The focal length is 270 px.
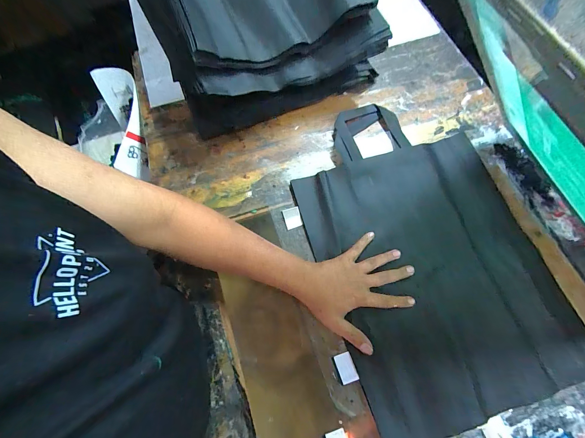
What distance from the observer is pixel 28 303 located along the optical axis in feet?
0.575

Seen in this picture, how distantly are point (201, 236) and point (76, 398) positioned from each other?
0.210 m

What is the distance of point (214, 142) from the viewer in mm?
552

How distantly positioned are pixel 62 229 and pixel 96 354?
0.330 feet

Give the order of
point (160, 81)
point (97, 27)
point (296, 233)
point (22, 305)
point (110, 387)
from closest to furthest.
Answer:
point (22, 305) → point (110, 387) → point (296, 233) → point (160, 81) → point (97, 27)

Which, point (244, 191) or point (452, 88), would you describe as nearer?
point (244, 191)

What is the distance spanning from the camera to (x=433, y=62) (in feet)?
2.066

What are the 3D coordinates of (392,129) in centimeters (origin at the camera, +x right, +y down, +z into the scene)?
(20.7, -18.7, 56.0)

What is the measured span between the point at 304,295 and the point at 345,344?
4.11 inches

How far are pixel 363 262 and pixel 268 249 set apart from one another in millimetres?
161

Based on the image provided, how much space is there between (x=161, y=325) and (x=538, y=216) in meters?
0.637

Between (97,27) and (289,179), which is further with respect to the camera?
(97,27)

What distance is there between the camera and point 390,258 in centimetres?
45.4

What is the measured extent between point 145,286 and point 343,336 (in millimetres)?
287

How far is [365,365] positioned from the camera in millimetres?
406

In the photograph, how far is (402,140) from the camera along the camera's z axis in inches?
21.92

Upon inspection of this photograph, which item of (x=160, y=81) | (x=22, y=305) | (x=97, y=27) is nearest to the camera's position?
(x=22, y=305)

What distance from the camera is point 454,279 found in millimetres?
452

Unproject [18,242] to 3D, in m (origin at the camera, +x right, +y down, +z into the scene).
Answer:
(-0.183, 0.015, 0.180)

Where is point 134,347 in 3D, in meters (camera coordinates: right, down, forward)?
(-0.143, 0.116, 0.243)

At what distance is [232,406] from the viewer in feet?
1.283

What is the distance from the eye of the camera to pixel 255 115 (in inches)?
22.14

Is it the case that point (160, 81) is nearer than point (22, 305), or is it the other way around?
point (22, 305)
